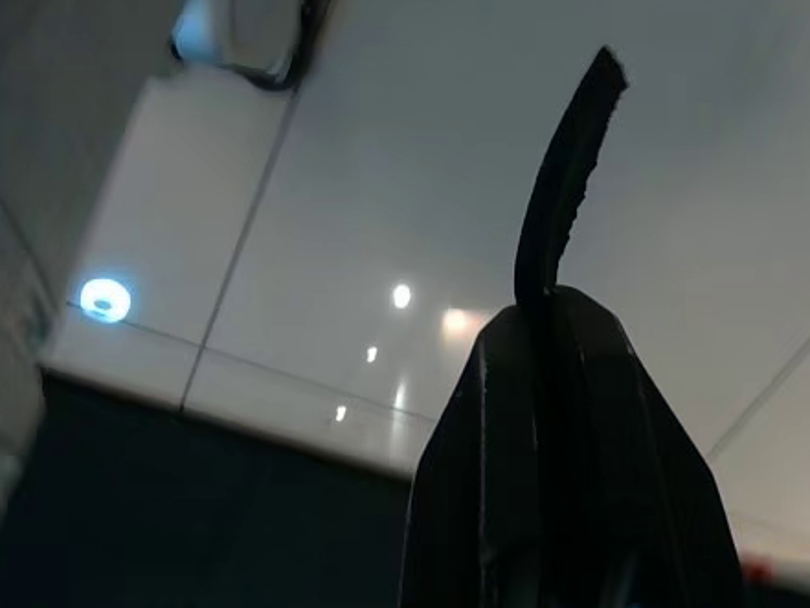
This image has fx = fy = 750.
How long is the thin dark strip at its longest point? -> 0.038m.
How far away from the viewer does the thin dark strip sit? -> 0.098m.
